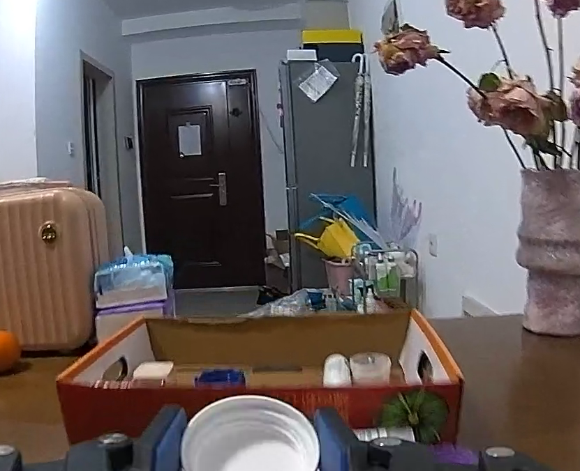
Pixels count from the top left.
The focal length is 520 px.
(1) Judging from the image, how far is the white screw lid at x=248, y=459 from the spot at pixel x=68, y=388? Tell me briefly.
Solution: About 307 mm apart.
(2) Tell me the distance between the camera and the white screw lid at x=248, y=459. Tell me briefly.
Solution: About 127 mm from the camera.
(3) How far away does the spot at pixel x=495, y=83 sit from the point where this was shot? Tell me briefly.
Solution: About 608 mm from the camera.
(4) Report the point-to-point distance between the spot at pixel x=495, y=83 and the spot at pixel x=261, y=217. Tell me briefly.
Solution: That's roughly 4338 mm.
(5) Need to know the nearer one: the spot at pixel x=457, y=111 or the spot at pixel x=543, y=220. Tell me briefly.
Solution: Closer: the spot at pixel x=543, y=220
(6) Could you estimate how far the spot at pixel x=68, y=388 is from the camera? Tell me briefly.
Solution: Around 377 mm.
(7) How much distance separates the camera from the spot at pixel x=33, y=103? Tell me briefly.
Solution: The spot at pixel x=33, y=103 sits about 2649 mm away.
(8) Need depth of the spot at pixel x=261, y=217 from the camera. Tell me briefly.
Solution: About 4913 mm from the camera.
